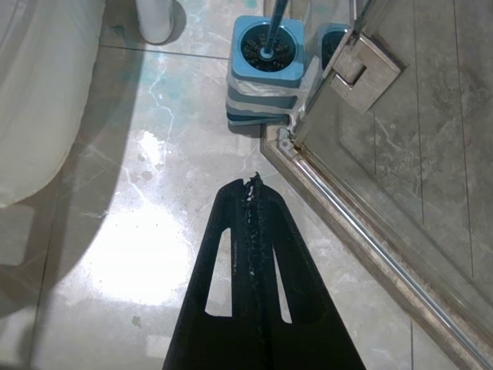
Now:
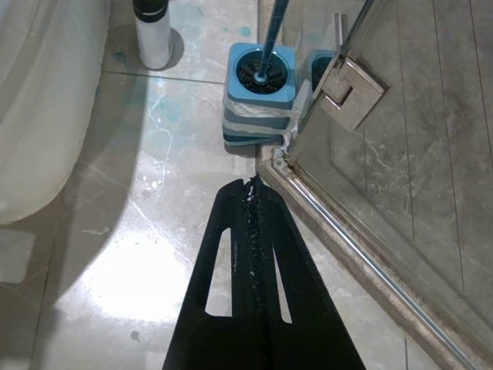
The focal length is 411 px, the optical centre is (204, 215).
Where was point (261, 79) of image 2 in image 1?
[267, 56]
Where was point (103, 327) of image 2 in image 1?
[103, 312]
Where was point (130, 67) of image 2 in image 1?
[129, 41]
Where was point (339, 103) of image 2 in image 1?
[350, 82]
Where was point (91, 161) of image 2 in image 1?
[89, 141]
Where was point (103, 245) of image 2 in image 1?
[102, 228]
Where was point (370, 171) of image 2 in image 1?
[379, 152]
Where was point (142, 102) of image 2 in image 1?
[142, 78]
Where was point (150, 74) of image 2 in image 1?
[150, 49]
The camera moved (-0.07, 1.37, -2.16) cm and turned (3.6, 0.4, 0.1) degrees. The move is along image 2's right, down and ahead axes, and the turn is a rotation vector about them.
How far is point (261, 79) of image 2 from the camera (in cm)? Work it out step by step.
Match in image 1: (267, 56)
Lens distortion: small
Without the rotation = (267, 56) rotated by (-3.6, -0.4, -0.1) degrees = (262, 85)
Parallax in y = 85 - 79 = 6 px, too small to triangulate
Estimated depth ≈ 61.8 cm
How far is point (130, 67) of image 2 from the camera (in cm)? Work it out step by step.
Match in image 1: (129, 41)
Lens distortion: small
Without the rotation = (129, 41) rotated by (-3.6, -0.4, -0.1) degrees = (128, 71)
Parallax in y = 71 - 67 = 4 px, too small to triangulate
Estimated depth ≈ 80.8 cm
